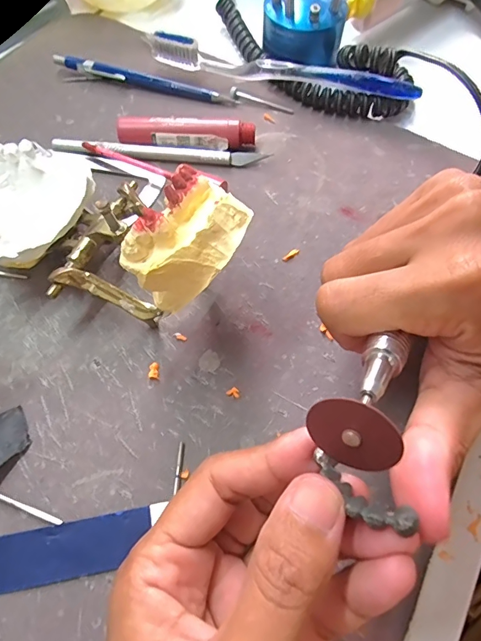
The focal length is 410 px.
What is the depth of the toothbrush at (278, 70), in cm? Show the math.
Opposite edges: (149, 47), (418, 99)
True size across the view ≈ 19.1 cm
Size in the image = √((418 - 149)² + (99 - 47)²) = 274 px
Distance from the camera = focal length × true size / size in the image = 410 × 19.1 / 274 = 28.6 cm
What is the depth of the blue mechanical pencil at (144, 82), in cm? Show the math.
Opposite edges: (52, 59), (236, 104)
True size across the view ≈ 13.6 cm
Size in the image = √((236 - 52)² + (104 - 59)²) = 189 px
Distance from the camera = focal length × true size / size in the image = 410 × 13.6 / 189 = 29.5 cm
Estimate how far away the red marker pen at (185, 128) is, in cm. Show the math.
Opposite edges: (116, 130), (255, 135)
True size across the view ≈ 8.9 cm
Size in the image = √((255 - 116)² + (135 - 130)²) = 139 px
Distance from the camera = focal length × true size / size in the image = 410 × 8.9 / 139 = 26.3 cm
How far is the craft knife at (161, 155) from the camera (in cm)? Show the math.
Opposite edges: (51, 147), (261, 160)
True size across the view ≈ 13.5 cm
Size in the image = √((261 - 51)² + (160 - 147)²) = 210 px
Distance from the camera = focal length × true size / size in the image = 410 × 13.5 / 210 = 26.4 cm
